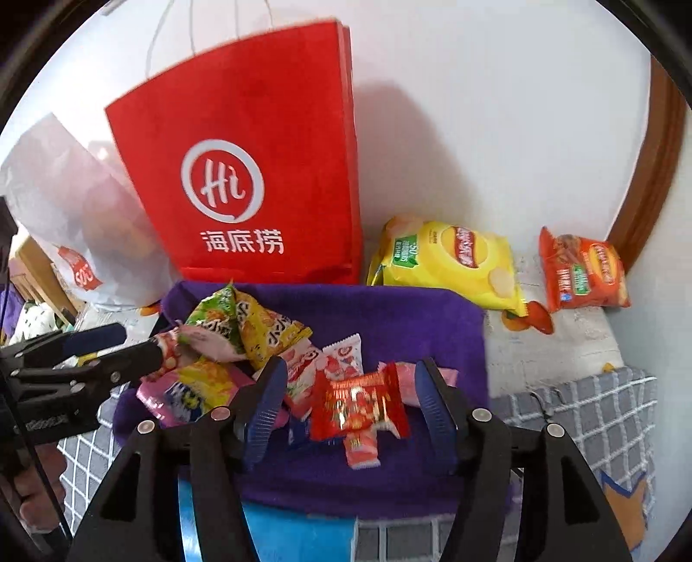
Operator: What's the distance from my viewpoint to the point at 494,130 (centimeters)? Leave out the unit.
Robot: 23.9
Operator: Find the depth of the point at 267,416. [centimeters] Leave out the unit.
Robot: 8.5
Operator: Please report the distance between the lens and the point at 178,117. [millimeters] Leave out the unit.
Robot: 141
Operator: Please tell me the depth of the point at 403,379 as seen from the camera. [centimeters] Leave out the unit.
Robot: 20.8
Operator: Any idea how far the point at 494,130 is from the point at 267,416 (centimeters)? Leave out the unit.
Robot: 34.7
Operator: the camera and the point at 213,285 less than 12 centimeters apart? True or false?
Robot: False.
